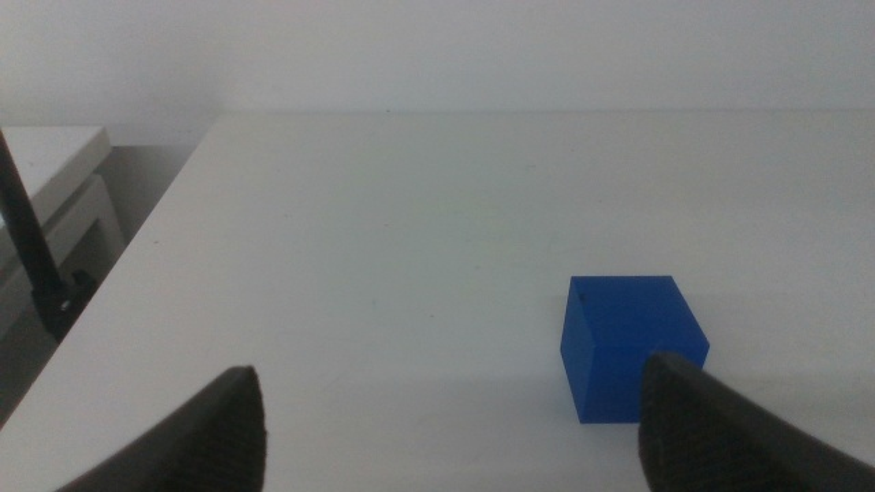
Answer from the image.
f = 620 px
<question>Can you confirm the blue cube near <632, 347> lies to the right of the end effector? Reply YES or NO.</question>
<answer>YES</answer>
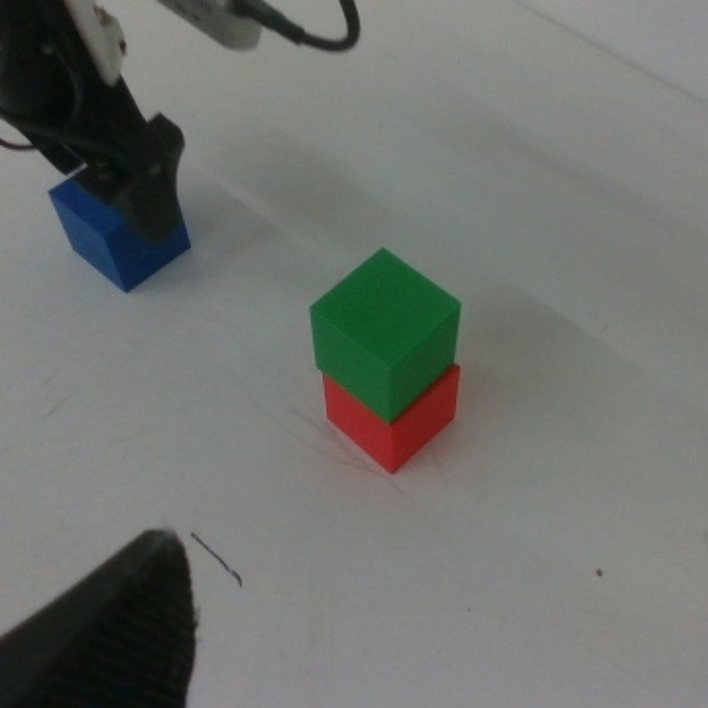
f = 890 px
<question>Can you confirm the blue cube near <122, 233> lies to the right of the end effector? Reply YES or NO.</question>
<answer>NO</answer>
